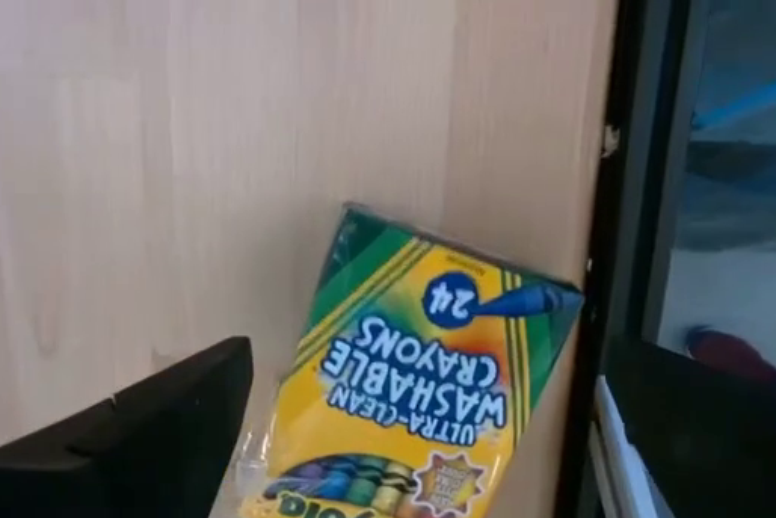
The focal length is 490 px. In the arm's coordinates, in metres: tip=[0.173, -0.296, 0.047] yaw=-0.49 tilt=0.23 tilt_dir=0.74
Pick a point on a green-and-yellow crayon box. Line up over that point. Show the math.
Green-and-yellow crayon box: at (412, 400)
Where the gripper would land: (410, 334)
Gap right in the picture ≈ 0.001 m
Gap up in the picture ≈ -0.019 m
Picture right, in the arm's axes = (cos(yaw), sin(yaw)) = (cos(-0.49), sin(-0.49)) = (0.882, -0.471)
Picture up, in the arm's axes = (-sin(yaw), cos(yaw)) = (0.471, 0.882)
Move = gap right * picture right + gap up * picture up = 0.001 * (0.882, -0.471) + (-0.019) * (0.471, 0.882) = (-0.008, -0.017) m
New position = tip + move = (0.173, -0.296) + (-0.008, -0.017) = (0.165, -0.313) m
Distance to move = sqrt((-0.008)^2 + (-0.017)^2) = 0.019 m
Lined up already (within 0.02 m)? 0.019 < 0.02, so yes
